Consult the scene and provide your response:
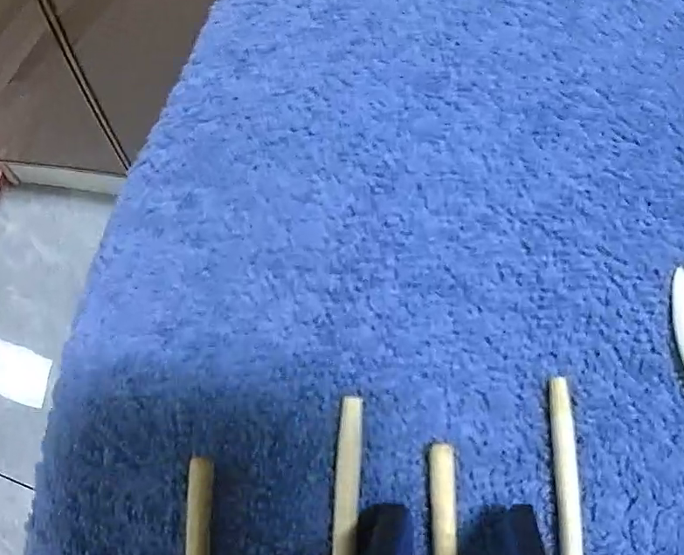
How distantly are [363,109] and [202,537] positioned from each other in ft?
0.409

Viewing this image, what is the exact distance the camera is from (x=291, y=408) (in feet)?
0.415

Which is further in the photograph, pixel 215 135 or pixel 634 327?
pixel 215 135

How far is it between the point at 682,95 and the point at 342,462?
6.94 inches

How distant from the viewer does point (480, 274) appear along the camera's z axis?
5.46 inches

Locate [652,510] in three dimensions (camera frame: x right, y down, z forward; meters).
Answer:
(0.081, 0.061, 0.115)

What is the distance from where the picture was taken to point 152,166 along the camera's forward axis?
15.2 cm

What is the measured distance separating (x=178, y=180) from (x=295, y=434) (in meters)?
0.079

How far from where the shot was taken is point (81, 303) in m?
0.139

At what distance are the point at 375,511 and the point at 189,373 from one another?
0.057m

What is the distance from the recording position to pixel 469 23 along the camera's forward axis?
172 mm

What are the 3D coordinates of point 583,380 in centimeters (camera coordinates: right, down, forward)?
(6.3, 2.6, 12.8)

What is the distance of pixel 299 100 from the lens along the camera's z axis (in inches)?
6.26

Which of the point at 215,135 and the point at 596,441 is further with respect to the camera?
the point at 215,135

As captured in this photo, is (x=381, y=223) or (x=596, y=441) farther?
(x=381, y=223)

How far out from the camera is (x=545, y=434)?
12.3 cm

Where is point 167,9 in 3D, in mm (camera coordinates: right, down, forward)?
(-129, -190, 329)

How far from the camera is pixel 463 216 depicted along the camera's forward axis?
145 millimetres

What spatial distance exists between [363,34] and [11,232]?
0.691m

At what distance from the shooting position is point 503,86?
162 millimetres

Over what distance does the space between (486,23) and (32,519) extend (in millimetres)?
209
